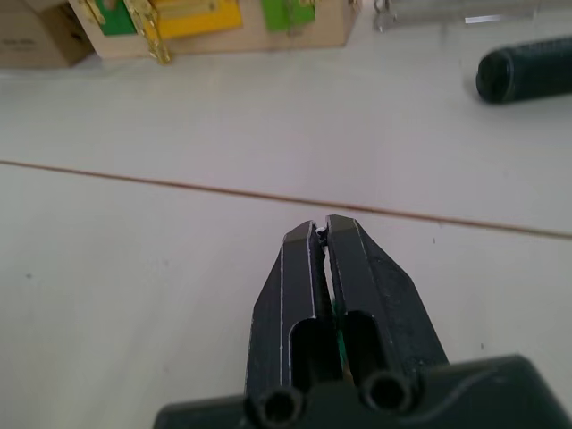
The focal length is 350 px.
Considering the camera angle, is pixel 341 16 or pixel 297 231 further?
pixel 341 16

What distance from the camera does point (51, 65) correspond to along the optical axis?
15.69 inches

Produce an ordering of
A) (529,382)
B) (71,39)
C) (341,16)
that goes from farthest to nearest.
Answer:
(71,39) → (341,16) → (529,382)

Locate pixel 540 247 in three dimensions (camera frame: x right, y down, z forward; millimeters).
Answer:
(98, 13, 134)

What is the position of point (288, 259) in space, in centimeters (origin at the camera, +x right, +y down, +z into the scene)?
(0.0, 1.0, 7.8)

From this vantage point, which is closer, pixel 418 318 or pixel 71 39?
pixel 418 318

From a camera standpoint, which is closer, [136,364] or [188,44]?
[136,364]

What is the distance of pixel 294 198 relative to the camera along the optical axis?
18.2 centimetres

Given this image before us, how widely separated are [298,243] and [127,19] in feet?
1.19

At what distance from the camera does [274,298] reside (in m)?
0.07

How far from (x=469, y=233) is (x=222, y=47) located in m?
0.30

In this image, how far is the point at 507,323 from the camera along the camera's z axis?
0.381 feet

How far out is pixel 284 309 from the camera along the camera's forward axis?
6.6 centimetres

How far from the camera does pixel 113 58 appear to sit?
0.38 meters

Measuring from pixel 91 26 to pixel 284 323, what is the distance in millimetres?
425

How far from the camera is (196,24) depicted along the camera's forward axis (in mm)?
319

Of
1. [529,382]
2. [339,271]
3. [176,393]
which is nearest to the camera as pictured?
[529,382]

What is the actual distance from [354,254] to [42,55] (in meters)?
0.47

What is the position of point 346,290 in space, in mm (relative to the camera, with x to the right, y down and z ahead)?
(11, 15, 66)

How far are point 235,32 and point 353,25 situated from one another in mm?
110

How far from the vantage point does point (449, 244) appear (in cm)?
14.2

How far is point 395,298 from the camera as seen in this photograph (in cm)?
6.4
